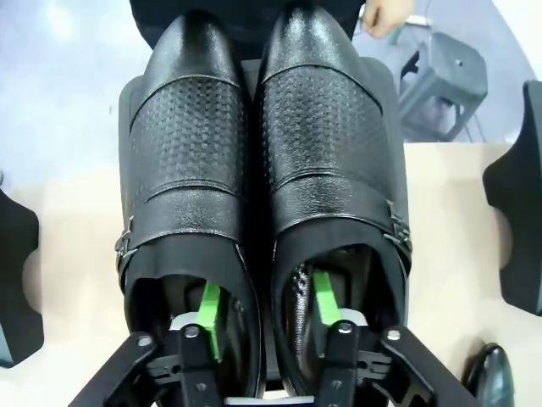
| depth reading for the point at (288, 252) (millimeters) | 127 |
| sensor-to-point at (450, 92) distance (millimeters) | 946 |
| the point at (346, 80) or the point at (531, 221) farther away | point at (531, 221) |
